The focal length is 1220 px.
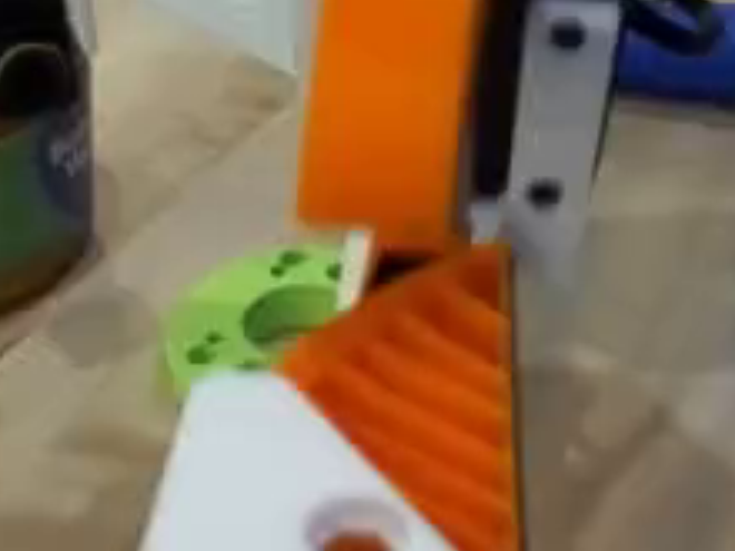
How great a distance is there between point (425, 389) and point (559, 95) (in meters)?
0.083

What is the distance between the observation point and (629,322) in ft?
1.439

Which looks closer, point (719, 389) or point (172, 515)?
point (172, 515)

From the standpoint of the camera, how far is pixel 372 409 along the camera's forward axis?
0.565 feet

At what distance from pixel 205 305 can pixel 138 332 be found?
36 millimetres

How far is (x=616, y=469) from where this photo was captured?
383 millimetres

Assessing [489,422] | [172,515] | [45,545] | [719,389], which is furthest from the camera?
[719,389]

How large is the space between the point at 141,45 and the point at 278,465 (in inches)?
20.09

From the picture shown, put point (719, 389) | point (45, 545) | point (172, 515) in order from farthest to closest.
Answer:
point (719, 389), point (45, 545), point (172, 515)

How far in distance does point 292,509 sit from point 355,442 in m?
0.018

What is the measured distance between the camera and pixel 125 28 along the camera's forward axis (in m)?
0.645

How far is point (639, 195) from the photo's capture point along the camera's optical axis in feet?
1.652

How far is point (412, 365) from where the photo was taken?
0.566 ft

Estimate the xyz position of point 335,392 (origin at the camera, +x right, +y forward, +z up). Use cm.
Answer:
(-0.4, 17.4, -1.6)

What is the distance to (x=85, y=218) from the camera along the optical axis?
0.470m

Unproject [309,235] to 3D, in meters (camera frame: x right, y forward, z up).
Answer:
(-0.022, 0.489, 0.016)

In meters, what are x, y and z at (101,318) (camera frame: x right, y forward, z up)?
(-0.095, 0.454, -0.015)

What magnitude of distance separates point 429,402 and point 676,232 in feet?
1.069

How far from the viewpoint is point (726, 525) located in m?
0.362

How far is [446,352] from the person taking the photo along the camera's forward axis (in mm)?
170

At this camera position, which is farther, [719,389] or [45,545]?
[719,389]
